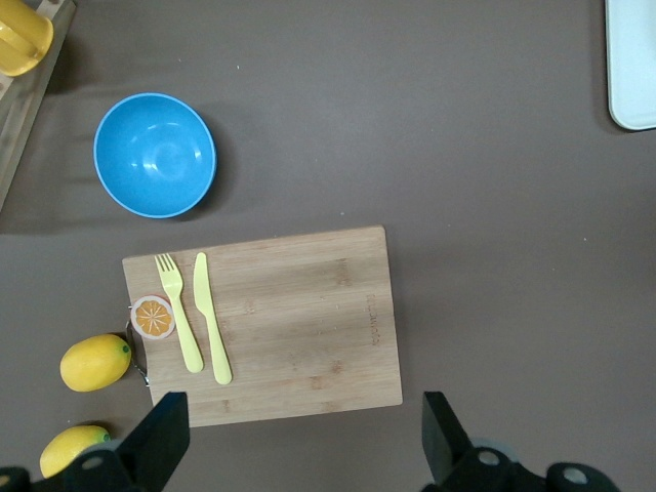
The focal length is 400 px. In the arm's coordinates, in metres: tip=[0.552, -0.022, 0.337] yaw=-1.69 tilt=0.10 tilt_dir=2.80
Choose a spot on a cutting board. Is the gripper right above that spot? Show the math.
Cutting board: pixel (303, 306)
Where the gripper would land: (329, 250)
Error right in the picture ≈ -0.033 m
Error up in the picture ≈ -0.071 m
Picture right, in the arm's axes = (cos(yaw), sin(yaw)) = (cos(-1.69), sin(-1.69)) = (-0.119, -0.993)
Picture up, in the arm's axes = (-sin(yaw), cos(yaw)) = (0.993, -0.119)
Move = error right × picture right + error up × picture up = -0.033 × (-0.119, -0.993) + (-0.071) × (0.993, -0.119) = (-0.067, 0.041) m
Goal = tip + move = (0.552, -0.022) + (-0.067, 0.041) = (0.485, 0.019) m
Length of the move = √((-0.067)² + 0.041²) = 0.079 m
Lined up (within 0.02 m)? 0.079 ≥ 0.02, so no
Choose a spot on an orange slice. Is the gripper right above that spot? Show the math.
Orange slice: pixel (151, 315)
Where the gripper would land: (329, 250)
Error right in the picture ≈ -0.227 m
Error up in the picture ≈ -0.079 m
Picture right, in the arm's axes = (cos(yaw), sin(yaw)) = (cos(-1.69), sin(-1.69)) = (-0.119, -0.993)
Picture up, in the arm's axes = (-sin(yaw), cos(yaw)) = (0.993, -0.119)
Move = error right × picture right + error up × picture up = -0.227 × (-0.119, -0.993) + (-0.079) × (0.993, -0.119) = (-0.051, 0.235) m
Goal = tip + move = (0.552, -0.022) + (-0.051, 0.235) = (0.501, 0.213) m
Length of the move = √((-0.051)² + 0.235²) = 0.240 m
Lined up (within 0.02 m)? 0.240 ≥ 0.02, so no
